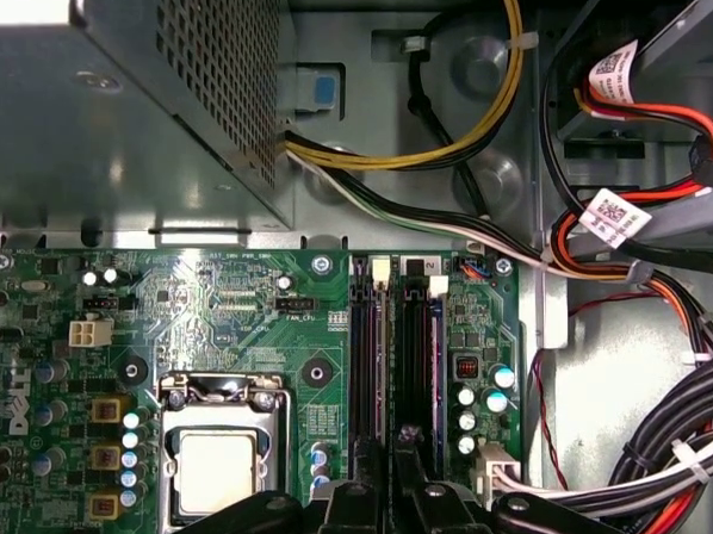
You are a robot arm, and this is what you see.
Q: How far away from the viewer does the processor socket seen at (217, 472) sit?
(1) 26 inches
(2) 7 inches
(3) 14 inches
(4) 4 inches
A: 2
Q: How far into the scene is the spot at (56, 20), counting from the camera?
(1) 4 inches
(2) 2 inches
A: 2
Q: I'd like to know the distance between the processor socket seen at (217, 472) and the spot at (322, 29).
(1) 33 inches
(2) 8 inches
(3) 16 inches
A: 2
